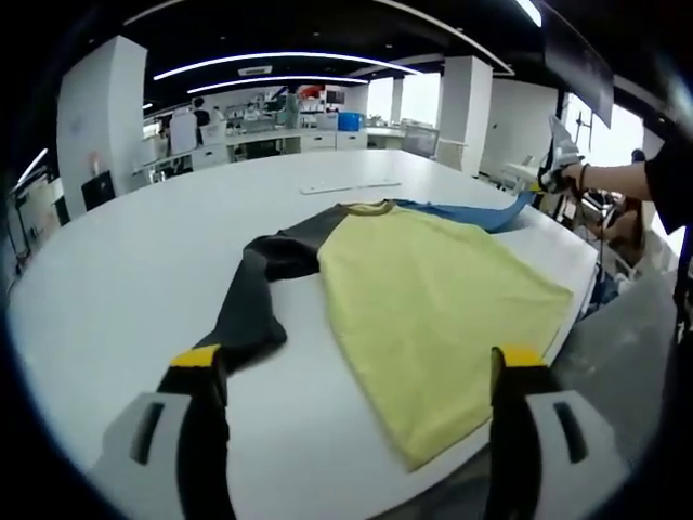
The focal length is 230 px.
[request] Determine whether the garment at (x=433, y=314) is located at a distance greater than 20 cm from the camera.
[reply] Yes
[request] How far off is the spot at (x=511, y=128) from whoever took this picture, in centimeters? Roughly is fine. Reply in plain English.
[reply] The spot at (x=511, y=128) is at a depth of 364 cm.
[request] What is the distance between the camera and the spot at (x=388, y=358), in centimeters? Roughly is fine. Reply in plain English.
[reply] In this image, the depth of the spot at (x=388, y=358) is roughly 20 cm.
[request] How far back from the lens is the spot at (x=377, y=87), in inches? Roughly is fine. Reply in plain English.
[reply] The spot at (x=377, y=87) appears at a camera distance of 233 in.
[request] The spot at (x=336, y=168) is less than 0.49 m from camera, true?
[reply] No
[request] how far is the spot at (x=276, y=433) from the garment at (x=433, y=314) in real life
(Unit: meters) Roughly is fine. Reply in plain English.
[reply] The segment joining the garment at (x=433, y=314) and the spot at (x=276, y=433) has a length of 0.20 m.
